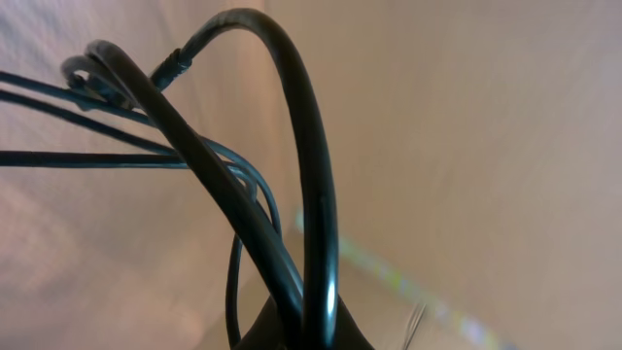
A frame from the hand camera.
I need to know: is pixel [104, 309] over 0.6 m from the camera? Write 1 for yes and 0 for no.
0
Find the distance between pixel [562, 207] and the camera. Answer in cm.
About 41.4 cm from the camera.
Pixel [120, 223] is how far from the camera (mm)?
It's roughly 406 mm from the lens.
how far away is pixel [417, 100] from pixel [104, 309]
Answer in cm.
It's about 53.4 cm.
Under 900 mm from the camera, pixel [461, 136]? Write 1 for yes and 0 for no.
1
